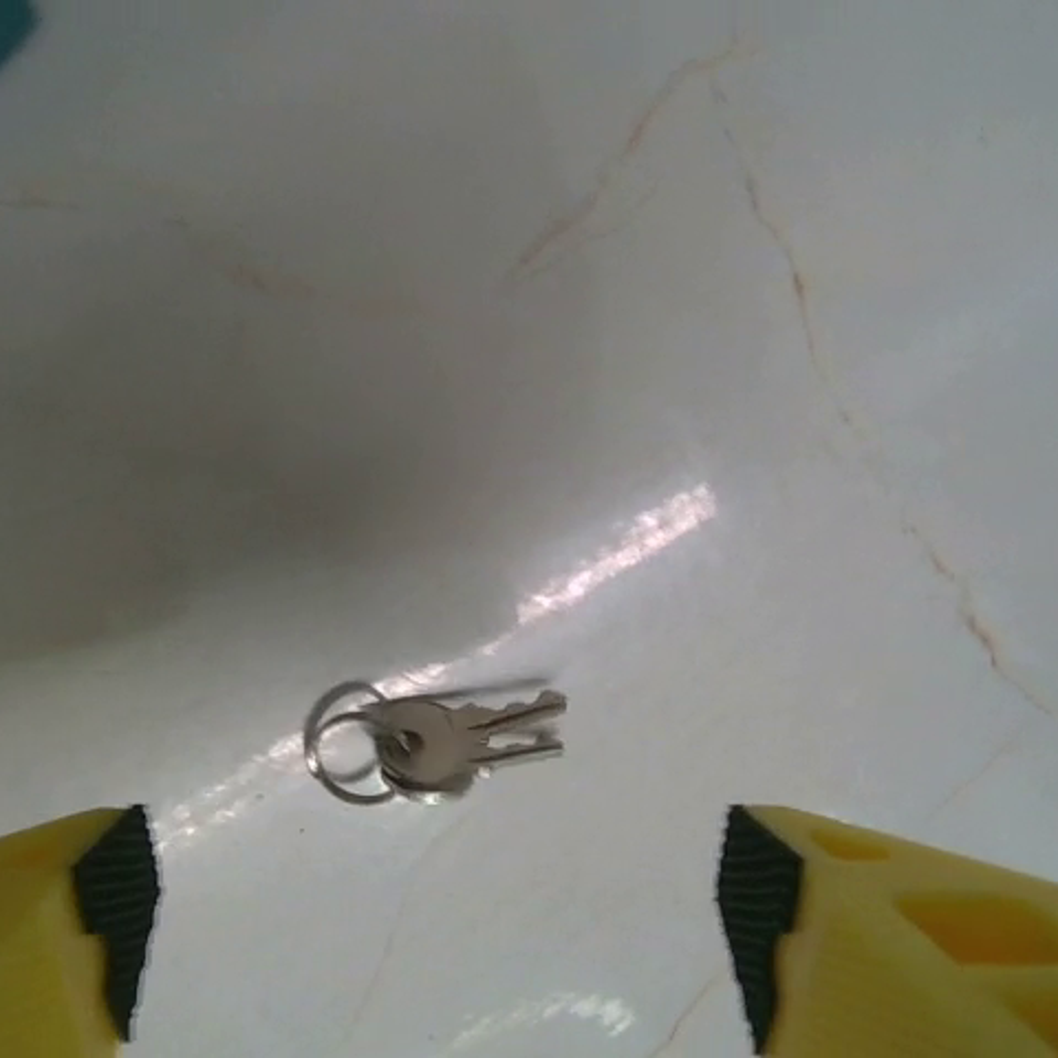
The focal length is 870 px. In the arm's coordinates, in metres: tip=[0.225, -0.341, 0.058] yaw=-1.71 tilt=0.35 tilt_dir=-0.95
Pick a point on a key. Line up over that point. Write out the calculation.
Key: at (452, 739)
Going straight down, the gripper lands at: (368, 710)
Gap right in the image ≈ 0.013 m
Gap up in the image ≈ -0.006 m
Image right, in the arm's axes = (cos(yaw), sin(yaw)) = (cos(-1.71), sin(-1.71)) = (-0.139, -0.990)
Image up, in the arm's axes = (-sin(yaw), cos(yaw)) = (0.990, -0.139)
Move = gap right × image right + gap up × image up = 0.013 × (-0.139, -0.990) + (-0.006) × (0.990, -0.139) = (-0.008, -0.012) m
Target = tip + move = (0.225, -0.341) + (-0.008, -0.012) = (0.217, -0.353) m
Length of the move = √((-0.008)² + (-0.012)²) = 0.014 m
Lined up to begin with (within 0.02 m)? 0.014 < 0.02, so yes
